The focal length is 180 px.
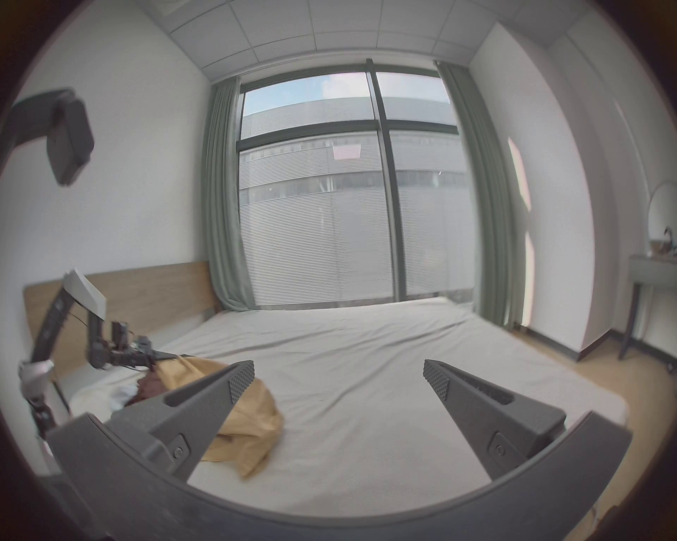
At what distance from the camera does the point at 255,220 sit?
1.581m

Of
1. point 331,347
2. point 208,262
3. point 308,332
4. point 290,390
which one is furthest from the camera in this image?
point 208,262

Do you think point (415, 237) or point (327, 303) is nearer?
point (415, 237)

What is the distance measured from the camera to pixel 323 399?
49.6cm

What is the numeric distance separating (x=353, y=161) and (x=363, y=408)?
5.766 ft

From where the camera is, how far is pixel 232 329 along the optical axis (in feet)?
3.573

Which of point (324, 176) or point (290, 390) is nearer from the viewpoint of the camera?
point (290, 390)

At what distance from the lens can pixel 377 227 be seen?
156.1 cm

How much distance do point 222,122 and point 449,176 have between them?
2.205 meters

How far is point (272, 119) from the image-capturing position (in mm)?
1470

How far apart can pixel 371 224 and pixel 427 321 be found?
932 mm

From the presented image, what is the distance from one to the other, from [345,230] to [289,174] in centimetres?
75.1

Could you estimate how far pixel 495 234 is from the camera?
1249mm

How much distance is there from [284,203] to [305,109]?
3.382 feet

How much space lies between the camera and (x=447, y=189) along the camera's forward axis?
4.555 ft

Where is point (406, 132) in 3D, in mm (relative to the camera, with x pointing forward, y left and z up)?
(1404, -637, 1301)

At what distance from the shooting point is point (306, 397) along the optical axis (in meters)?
0.509

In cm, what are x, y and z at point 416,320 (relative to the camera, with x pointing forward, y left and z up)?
(104.1, -47.5, -30.0)

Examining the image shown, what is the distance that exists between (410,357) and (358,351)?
0.754ft

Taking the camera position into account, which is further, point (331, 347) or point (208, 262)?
point (208, 262)

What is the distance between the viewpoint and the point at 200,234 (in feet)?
4.509

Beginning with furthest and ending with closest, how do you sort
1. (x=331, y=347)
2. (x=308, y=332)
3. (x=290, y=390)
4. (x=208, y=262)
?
(x=208, y=262)
(x=308, y=332)
(x=331, y=347)
(x=290, y=390)

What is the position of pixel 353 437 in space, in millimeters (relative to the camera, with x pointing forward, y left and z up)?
(353, -38, -411)
